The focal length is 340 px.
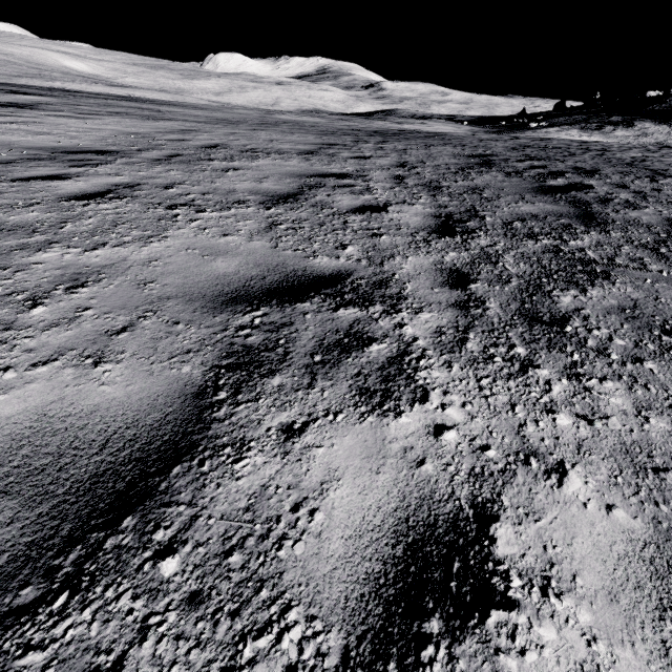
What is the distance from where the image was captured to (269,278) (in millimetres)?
2625

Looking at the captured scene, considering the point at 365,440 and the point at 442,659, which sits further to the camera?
the point at 365,440

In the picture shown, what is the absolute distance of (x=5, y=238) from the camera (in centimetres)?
278

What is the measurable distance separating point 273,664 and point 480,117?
3857 inches

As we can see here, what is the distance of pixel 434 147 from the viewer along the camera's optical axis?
1015 cm

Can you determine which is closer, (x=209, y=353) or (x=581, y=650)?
(x=581, y=650)

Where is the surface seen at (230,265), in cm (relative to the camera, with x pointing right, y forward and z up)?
(-86, 275, 58)

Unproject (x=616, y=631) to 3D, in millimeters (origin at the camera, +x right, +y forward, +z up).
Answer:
(886, 1060, -932)

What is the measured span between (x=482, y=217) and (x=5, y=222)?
5.16 m

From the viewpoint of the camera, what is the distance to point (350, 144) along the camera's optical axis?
9508 millimetres

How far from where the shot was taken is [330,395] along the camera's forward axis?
170 cm

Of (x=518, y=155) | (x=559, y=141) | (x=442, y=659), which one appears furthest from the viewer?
(x=559, y=141)

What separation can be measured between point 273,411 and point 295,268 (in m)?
1.54

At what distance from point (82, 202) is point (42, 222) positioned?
0.67m

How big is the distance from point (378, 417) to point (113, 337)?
1540mm

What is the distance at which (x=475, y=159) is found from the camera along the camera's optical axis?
28.2 ft

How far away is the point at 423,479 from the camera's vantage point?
1.39 metres

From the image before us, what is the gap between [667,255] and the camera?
3.53 m

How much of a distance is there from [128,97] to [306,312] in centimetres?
1980

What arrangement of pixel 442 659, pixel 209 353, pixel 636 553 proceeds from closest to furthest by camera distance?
pixel 442 659 < pixel 636 553 < pixel 209 353

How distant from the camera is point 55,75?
6356 centimetres

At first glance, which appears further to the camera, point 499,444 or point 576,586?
point 499,444

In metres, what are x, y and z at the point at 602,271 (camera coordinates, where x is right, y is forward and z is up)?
(2.52, 3.19, 0.61)
